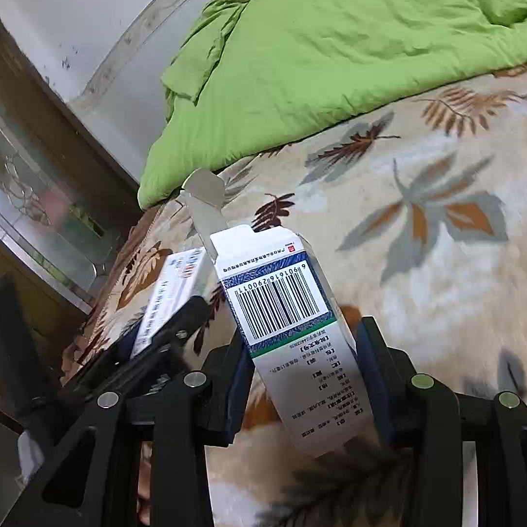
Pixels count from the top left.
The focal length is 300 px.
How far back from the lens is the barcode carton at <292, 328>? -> 10.2 centimetres
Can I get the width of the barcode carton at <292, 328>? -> 3.5 centimetres
